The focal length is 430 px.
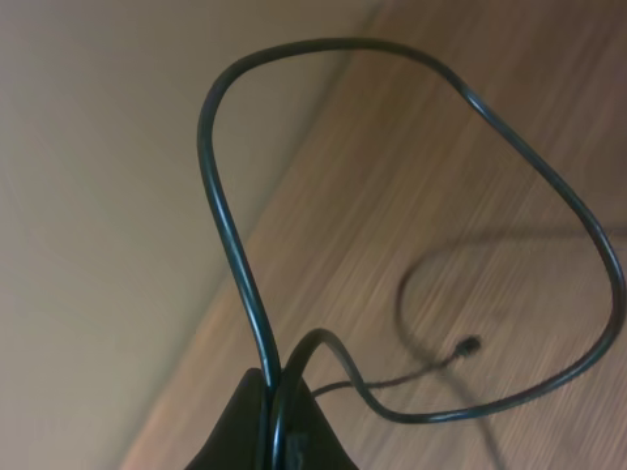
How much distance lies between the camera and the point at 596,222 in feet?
1.05

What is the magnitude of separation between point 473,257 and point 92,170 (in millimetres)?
335

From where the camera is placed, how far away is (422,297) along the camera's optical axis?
1.180 ft

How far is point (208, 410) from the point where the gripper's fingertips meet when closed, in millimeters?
362

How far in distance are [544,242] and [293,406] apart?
1.033ft

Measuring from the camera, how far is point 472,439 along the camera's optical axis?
11.81 inches

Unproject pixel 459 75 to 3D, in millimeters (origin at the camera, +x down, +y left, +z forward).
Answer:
(-161, -145, 438)

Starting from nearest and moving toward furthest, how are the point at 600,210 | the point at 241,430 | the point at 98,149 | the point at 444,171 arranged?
1. the point at 241,430
2. the point at 600,210
3. the point at 98,149
4. the point at 444,171

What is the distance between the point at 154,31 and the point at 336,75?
238 mm

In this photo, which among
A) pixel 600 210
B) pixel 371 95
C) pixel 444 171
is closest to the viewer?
pixel 600 210

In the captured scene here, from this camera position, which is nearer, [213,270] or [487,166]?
[487,166]

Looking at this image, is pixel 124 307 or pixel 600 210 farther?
pixel 124 307

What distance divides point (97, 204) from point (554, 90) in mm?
417

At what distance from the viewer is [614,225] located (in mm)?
315

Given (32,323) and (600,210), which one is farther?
(32,323)

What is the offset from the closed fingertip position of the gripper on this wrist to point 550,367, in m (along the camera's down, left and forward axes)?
(0.054, -0.167, 0.203)

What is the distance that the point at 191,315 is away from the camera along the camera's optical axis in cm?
48.1

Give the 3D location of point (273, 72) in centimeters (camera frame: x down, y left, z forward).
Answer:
(-18.5, 4.6, 47.8)

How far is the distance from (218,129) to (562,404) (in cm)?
37.8

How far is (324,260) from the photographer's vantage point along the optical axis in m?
0.42

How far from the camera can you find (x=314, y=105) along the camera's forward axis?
1.731 feet

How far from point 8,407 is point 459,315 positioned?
16.14 inches

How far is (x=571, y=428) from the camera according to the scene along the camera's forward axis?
10.95 inches

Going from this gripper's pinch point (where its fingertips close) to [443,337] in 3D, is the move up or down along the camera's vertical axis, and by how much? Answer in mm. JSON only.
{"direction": "down", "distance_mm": 45}

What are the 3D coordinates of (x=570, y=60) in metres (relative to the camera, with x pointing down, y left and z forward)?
(-0.151, -0.221, 0.386)

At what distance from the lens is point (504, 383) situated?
0.31 metres

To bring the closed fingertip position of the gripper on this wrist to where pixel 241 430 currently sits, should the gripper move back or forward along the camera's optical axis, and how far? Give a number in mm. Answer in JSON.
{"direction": "back", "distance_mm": 30}
